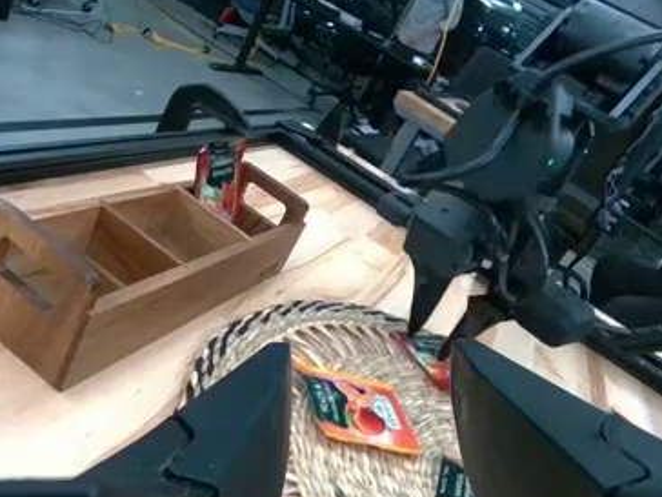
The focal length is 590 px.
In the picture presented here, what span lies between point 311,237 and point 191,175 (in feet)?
0.433

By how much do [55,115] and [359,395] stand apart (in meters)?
2.699

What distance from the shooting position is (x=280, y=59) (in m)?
5.081

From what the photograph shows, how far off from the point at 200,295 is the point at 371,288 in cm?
21.7

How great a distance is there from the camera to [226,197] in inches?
17.87

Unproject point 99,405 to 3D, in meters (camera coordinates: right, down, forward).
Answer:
(-0.114, 0.077, 0.285)

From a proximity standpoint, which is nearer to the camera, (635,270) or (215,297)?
(215,297)

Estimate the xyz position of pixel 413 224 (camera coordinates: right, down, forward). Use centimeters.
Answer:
(6.4, -1.8, 45.8)

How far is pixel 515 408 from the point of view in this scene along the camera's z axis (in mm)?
78

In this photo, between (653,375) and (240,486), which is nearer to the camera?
(240,486)

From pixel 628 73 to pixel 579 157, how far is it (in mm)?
60

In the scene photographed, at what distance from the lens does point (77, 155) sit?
462mm

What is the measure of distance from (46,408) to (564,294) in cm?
34.2

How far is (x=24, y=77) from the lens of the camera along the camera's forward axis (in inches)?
112.82

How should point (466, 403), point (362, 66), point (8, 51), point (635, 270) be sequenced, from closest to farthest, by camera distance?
1. point (466, 403)
2. point (635, 270)
3. point (8, 51)
4. point (362, 66)

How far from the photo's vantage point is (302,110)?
4810 mm

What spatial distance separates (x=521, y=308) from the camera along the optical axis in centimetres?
42.0

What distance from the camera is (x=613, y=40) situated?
1.272 ft

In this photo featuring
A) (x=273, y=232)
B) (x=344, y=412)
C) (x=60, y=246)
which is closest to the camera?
(x=60, y=246)

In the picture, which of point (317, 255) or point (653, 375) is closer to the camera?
point (317, 255)

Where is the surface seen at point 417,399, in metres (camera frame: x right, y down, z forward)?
(0.062, 0.108, 0.419)

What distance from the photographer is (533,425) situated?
73mm

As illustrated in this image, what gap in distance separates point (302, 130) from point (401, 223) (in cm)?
20.8
